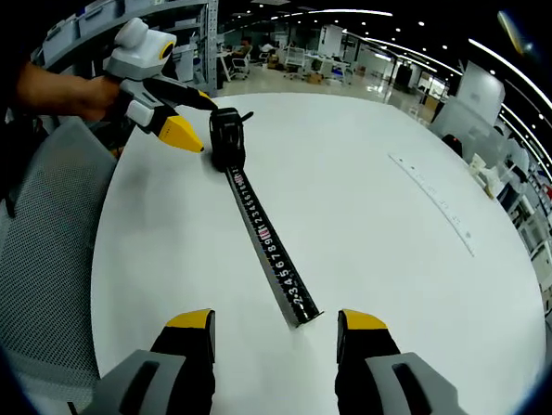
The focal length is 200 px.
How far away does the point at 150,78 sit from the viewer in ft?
0.595

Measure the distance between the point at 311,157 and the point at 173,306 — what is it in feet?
1.014

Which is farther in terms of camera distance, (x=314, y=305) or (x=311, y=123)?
(x=311, y=123)

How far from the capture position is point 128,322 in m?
0.131

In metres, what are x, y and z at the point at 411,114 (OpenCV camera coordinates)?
(3.340, -2.351, 3.624)

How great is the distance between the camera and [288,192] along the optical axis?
0.272 metres

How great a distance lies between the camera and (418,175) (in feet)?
1.185

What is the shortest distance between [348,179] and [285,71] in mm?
4926

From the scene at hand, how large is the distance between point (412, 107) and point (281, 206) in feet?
18.575

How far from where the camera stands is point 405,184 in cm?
32.9

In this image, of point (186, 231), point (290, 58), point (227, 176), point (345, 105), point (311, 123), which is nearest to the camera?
point (186, 231)

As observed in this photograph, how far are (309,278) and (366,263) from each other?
0.247 ft

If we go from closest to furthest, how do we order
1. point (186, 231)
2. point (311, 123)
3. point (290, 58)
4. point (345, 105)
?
point (186, 231)
point (311, 123)
point (345, 105)
point (290, 58)

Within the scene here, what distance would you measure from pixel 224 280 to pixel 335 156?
29.1 cm

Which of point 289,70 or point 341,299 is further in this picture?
point 289,70

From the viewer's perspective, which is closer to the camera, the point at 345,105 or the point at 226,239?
the point at 226,239

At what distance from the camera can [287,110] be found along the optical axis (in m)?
0.490

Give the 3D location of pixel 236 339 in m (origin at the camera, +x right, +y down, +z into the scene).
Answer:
(-0.036, 0.116, 0.143)

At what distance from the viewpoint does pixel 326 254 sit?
21.2 centimetres

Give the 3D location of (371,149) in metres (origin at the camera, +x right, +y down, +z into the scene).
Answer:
(0.217, -0.133, 0.397)

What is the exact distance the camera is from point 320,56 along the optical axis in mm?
3695

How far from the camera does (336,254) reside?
213mm

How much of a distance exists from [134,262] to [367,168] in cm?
39.9
